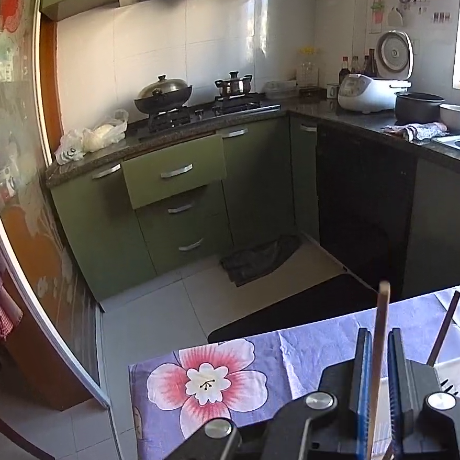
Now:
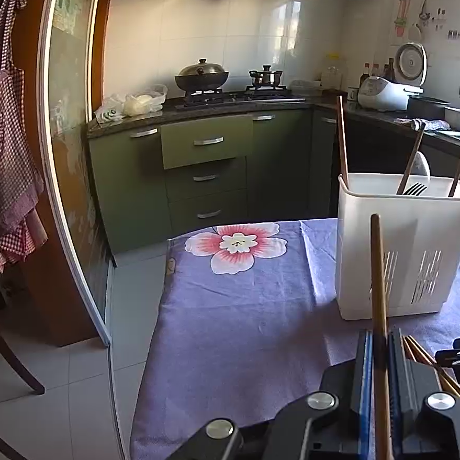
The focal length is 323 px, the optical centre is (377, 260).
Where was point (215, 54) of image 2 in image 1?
[176, 65]
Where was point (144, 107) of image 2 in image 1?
[104, 140]
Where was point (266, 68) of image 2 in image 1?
[233, 75]
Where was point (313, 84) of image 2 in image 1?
[288, 84]
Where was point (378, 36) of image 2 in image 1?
[355, 25]
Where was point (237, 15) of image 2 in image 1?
[196, 19]
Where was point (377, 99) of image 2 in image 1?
[360, 100]
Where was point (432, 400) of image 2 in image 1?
on the gripper
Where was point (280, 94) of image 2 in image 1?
[252, 102]
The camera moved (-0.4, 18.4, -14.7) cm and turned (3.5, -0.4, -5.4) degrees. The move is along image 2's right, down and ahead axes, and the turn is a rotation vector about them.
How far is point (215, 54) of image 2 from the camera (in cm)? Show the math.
Same point in image 1: (176, 65)
Lens distortion: too large to triangulate
Depth ≈ 158.9 cm
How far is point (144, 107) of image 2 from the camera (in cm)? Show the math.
Same point in image 1: (104, 140)
Lens distortion: too large to triangulate
Depth ≈ 125.2 cm
